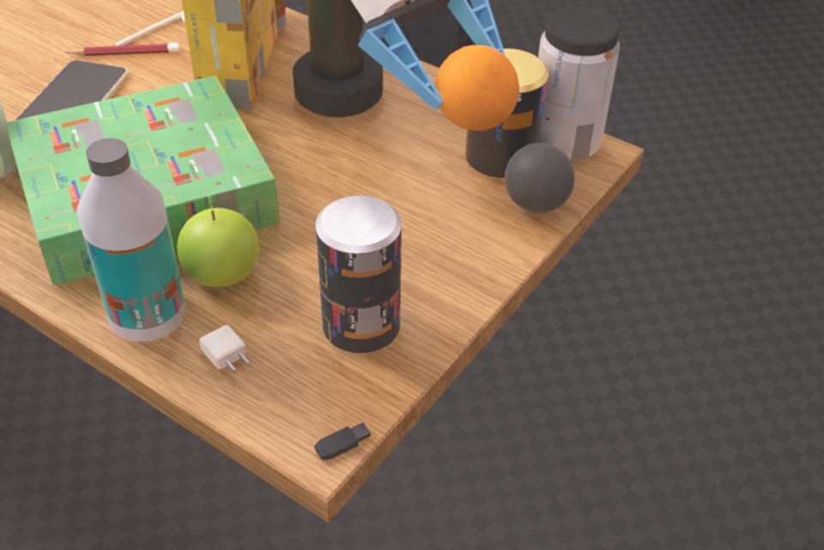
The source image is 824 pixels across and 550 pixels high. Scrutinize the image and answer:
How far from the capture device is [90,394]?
1.85m

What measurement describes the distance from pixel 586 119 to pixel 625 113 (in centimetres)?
166.9

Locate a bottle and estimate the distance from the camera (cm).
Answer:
[130,246], 73.6 cm

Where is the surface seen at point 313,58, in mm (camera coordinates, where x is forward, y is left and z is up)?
(1030, 105, 230)

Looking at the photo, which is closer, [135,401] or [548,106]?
[548,106]

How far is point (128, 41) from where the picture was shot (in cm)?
114.0

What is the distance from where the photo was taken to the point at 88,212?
0.73 m

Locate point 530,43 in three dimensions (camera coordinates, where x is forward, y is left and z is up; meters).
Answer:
(2.798, -0.342, 0.670)

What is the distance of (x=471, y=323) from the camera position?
2.727ft

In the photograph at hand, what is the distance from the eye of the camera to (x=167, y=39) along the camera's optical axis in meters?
1.15

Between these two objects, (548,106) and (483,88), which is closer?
(483,88)

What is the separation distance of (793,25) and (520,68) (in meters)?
2.31

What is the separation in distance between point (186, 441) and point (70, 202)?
1001 millimetres

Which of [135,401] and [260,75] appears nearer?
[260,75]

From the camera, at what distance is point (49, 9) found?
1.20 metres

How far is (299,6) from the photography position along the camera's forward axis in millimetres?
2927

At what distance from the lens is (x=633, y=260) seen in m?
2.15

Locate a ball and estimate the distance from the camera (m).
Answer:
(539, 178), 0.890 m

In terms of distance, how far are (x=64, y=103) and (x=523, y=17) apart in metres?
2.08
